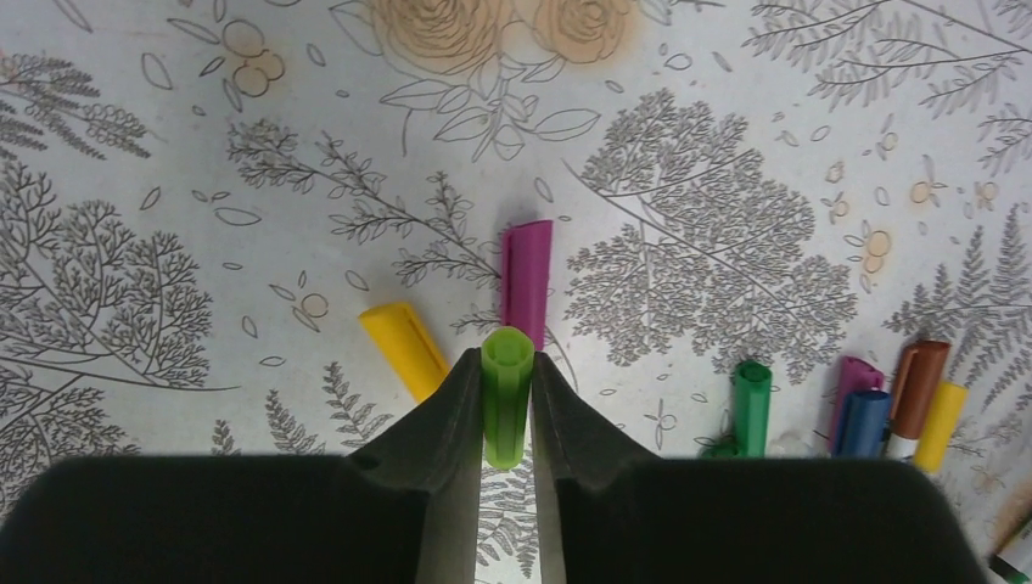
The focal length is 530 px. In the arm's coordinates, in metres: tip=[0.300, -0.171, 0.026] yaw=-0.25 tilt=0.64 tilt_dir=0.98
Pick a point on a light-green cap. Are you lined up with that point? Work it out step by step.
Light-green cap: pixel (508, 396)
Spot straight below the gripper: (495, 338)
Error right in the picture: about -0.006 m (as if seen from straight overhead; perspective puts the point's pixel right of the landing spot)
Error up in the picture: about 0.000 m
Picture right, in the arm's axes = (cos(yaw), sin(yaw)) = (cos(-0.25), sin(-0.25)) = (0.969, -0.247)
Picture up, in the arm's axes = (-sin(yaw), cos(yaw)) = (0.247, 0.969)
Move = error right * picture right + error up * picture up = -0.006 * (0.969, -0.247) + 0.000 * (0.247, 0.969) = (-0.006, 0.001) m
Goal = tip + move = (0.300, -0.171) + (-0.006, 0.001) = (0.294, -0.170) m
Length of the move = sqrt((-0.006)^2 + 0.001^2) = 0.006 m
Lined up (within 0.02 m)? 0.006 < 0.02, so yes
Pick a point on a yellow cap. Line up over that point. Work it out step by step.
Yellow cap: pixel (405, 351)
Spot straight below the gripper: (495, 338)
Error right in the picture: about -0.029 m
Error up in the picture: about 0.001 m
Picture right, in the arm's axes = (cos(yaw), sin(yaw)) = (cos(-0.25), sin(-0.25)) = (0.969, -0.247)
Picture up, in the arm's axes = (-sin(yaw), cos(yaw)) = (0.247, 0.969)
Move = error right * picture right + error up * picture up = -0.029 * (0.969, -0.247) + 0.001 * (0.247, 0.969) = (-0.028, 0.008) m
Goal = tip + move = (0.300, -0.171) + (-0.028, 0.008) = (0.272, -0.163) m
Length of the move = sqrt((-0.028)^2 + 0.008^2) = 0.029 m
Lined up before the move (within 0.02 m)? 0.029 >= 0.02, so no
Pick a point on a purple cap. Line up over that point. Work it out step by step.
Purple cap: pixel (527, 282)
Spot straight below the gripper: (495, 338)
Error right in the picture: about 0.007 m
Error up in the picture: about 0.020 m
Picture right, in the arm's axes = (cos(yaw), sin(yaw)) = (cos(-0.25), sin(-0.25)) = (0.969, -0.247)
Picture up, in the arm's axes = (-sin(yaw), cos(yaw)) = (0.247, 0.969)
Move = error right * picture right + error up * picture up = 0.007 * (0.969, -0.247) + 0.020 * (0.247, 0.969) = (0.012, 0.018) m
Goal = tip + move = (0.300, -0.171) + (0.012, 0.018) = (0.312, -0.153) m
Length of the move = sqrt(0.012^2 + 0.018^2) = 0.022 m
Lined up before the move (within 0.02 m)? 0.022 >= 0.02, so no
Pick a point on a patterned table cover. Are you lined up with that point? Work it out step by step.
Patterned table cover: pixel (183, 183)
Spot straight below the gripper: (495, 338)
Error right in the picture: about -0.084 m
Error up in the picture: about 0.050 m
Picture right, in the arm's axes = (cos(yaw), sin(yaw)) = (cos(-0.25), sin(-0.25)) = (0.969, -0.247)
Picture up, in the arm's axes = (-sin(yaw), cos(yaw)) = (0.247, 0.969)
Move = error right * picture right + error up * picture up = -0.084 * (0.969, -0.247) + 0.050 * (0.247, 0.969) = (-0.069, 0.069) m
Goal = tip + move = (0.300, -0.171) + (-0.069, 0.069) = (0.231, -0.102) m
Length of the move = sqrt((-0.069)^2 + 0.069^2) = 0.098 m
Lined up (within 0.02 m)? 0.098 >= 0.02, so no
